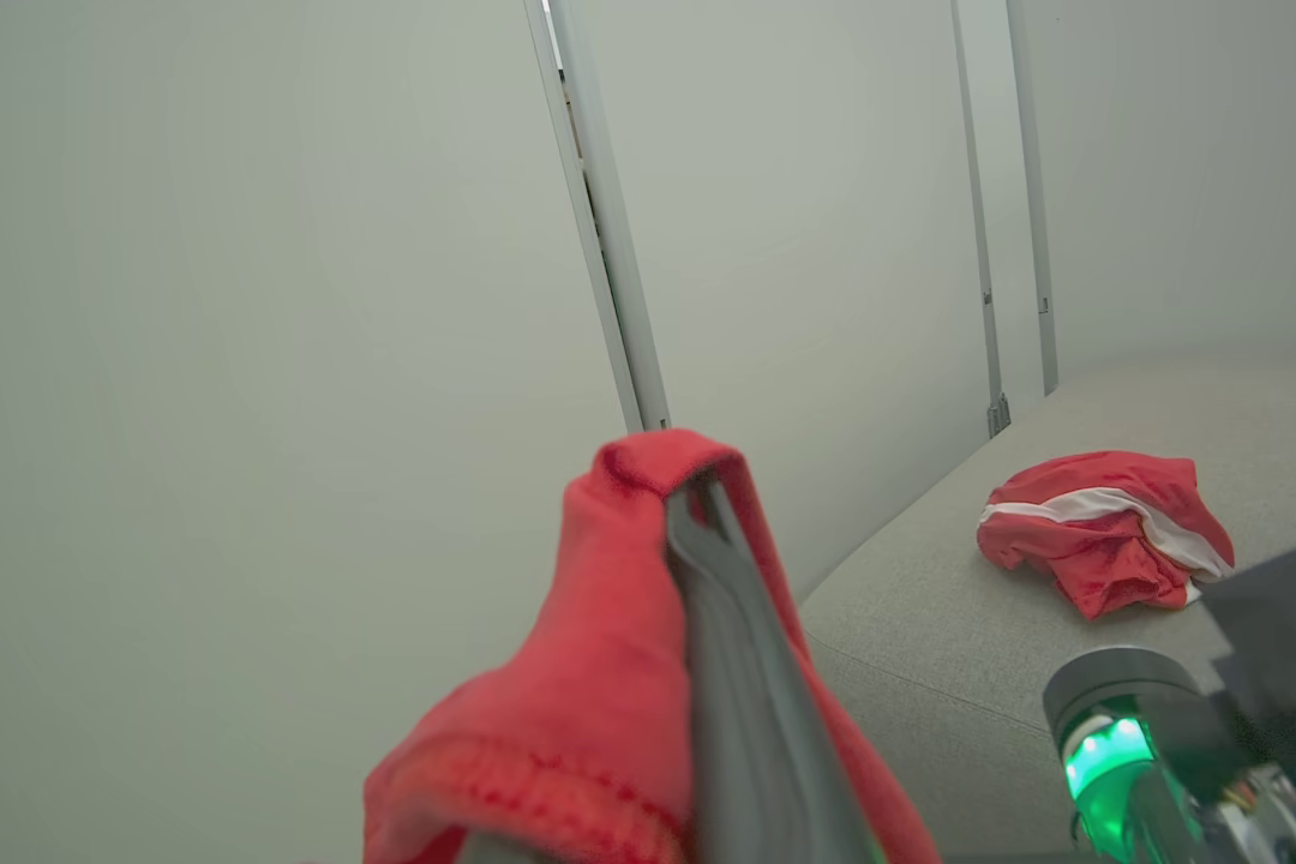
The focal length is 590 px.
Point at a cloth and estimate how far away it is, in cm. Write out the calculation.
Position in the image: (1097, 517)
Endpoints: (1094, 452), (1113, 609)
Apparent span = √((1113 - 1094)² + (609 - 452)²) = 158 px
Physical span ≈ 12.8 cm
Distance = focal length · physical span / apparent span = 590 · 12.8 / 158 = 47.8 cm
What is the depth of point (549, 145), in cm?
65.9
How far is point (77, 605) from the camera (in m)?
0.42
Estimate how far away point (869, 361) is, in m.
1.12
